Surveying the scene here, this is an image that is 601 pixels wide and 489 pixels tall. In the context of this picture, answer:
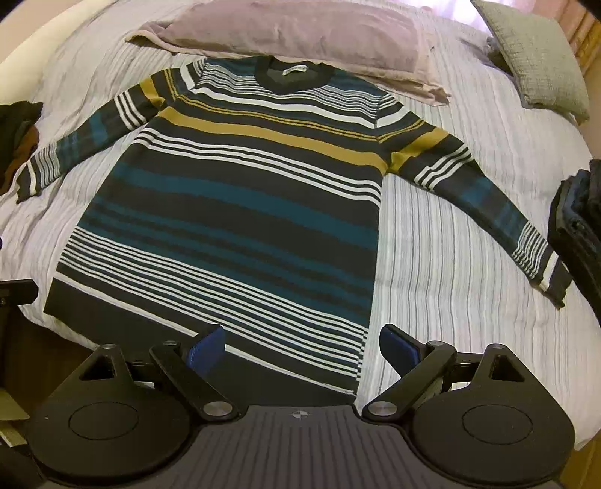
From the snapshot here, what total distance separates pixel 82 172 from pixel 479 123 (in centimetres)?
82.6

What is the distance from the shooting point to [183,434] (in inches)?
1.82

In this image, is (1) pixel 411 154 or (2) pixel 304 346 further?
(1) pixel 411 154

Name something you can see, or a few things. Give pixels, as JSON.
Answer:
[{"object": "grey cushion", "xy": [536, 56]}]

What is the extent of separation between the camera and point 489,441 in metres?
0.039

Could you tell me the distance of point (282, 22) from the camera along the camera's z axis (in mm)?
471

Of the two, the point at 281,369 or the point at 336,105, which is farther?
the point at 336,105

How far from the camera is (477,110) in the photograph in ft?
1.599

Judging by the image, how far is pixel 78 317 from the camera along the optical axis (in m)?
0.300

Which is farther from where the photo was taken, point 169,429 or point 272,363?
point 272,363

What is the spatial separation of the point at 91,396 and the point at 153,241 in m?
0.330

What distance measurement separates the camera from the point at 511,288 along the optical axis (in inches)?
13.51

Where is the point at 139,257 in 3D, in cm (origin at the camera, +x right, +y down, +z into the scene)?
(-21.1, -0.4, 33.4)

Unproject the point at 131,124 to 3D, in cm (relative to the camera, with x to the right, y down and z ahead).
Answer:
(-31.7, -25.9, 42.1)

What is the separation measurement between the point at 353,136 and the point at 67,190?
53.4 cm

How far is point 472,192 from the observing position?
0.399 metres

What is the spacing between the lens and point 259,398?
0.926ft

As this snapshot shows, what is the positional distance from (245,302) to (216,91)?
41.8cm
